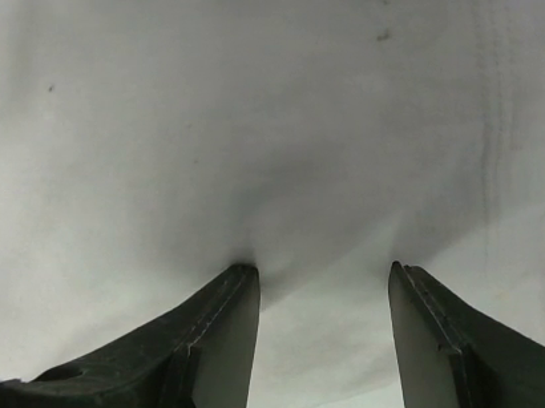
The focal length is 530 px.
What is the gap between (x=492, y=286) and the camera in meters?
0.16

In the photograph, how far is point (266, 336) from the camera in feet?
0.55

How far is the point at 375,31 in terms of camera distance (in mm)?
110

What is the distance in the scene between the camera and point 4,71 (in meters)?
0.11

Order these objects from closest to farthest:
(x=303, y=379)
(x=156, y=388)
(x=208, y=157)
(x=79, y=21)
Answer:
(x=156, y=388)
(x=79, y=21)
(x=208, y=157)
(x=303, y=379)

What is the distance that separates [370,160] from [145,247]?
0.204ft

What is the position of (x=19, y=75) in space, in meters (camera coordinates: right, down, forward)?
(-0.052, -0.026, 0.112)

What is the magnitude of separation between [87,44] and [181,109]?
0.02 m

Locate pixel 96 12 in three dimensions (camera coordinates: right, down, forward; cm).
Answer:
(-3.4, -3.7, 10.5)

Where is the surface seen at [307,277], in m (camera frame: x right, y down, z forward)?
(0.011, 0.021, 0.153)

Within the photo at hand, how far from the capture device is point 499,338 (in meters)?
0.09

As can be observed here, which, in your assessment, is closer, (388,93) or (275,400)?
(388,93)

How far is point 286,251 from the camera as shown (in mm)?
146

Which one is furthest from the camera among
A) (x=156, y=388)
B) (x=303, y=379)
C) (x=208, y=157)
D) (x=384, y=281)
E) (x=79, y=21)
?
(x=303, y=379)

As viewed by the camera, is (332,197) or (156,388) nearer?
(156,388)

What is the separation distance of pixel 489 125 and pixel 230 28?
0.220ft

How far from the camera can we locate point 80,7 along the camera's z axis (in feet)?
0.34

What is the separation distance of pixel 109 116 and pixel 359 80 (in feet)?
0.18

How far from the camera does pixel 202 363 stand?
0.292ft

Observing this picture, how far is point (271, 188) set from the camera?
133mm

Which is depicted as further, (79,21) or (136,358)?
(79,21)

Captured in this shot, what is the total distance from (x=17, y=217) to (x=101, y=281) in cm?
2.6
